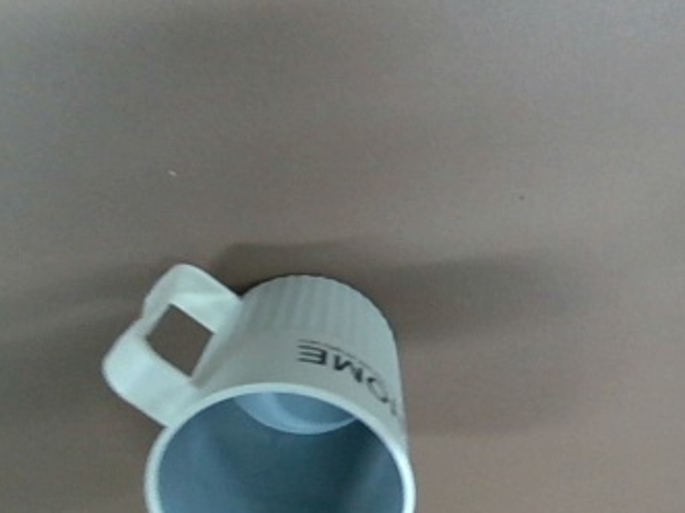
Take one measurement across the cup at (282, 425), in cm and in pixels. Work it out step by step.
Actual size ≈ 7.9 cm
Opposite edges: (153, 443), (401, 410)
Size in the image = √((401 − 153)² + (443 − 410)²) = 250 px
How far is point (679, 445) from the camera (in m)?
0.37
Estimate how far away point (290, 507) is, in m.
0.31
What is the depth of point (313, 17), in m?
0.29
